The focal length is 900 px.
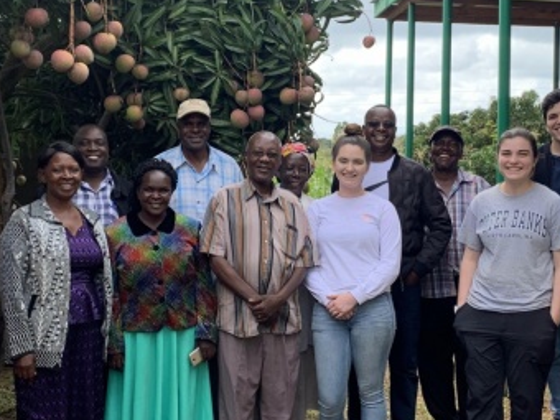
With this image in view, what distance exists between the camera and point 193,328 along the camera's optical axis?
401cm

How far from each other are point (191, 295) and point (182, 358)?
28 centimetres

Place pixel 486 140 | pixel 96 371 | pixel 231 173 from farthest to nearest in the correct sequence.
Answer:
pixel 486 140 → pixel 231 173 → pixel 96 371

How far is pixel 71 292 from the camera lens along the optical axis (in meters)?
3.70

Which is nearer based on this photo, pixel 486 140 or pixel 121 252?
pixel 121 252

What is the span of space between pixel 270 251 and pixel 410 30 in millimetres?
6424

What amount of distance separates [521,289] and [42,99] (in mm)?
3063

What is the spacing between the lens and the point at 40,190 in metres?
6.49

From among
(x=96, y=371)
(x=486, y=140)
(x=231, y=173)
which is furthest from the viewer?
(x=486, y=140)

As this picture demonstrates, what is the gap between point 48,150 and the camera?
12.2ft

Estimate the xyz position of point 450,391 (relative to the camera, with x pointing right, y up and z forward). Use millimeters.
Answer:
(930, -987, 4908)

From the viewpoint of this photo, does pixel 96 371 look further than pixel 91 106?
No

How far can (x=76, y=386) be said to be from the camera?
12.5 ft

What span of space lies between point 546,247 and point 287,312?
1.17 metres

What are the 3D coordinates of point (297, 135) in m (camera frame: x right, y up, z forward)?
(0.11, 0.46, 5.62)

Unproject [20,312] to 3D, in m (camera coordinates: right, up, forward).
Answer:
(-1.02, -0.40, 3.57)

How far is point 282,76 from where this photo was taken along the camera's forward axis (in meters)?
5.27

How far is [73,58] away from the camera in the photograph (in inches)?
176

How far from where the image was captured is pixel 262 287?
3.97m

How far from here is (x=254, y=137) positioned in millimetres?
3942

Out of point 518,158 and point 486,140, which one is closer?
point 518,158

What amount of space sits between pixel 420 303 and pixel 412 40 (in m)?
5.75

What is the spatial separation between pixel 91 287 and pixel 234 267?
2.03ft
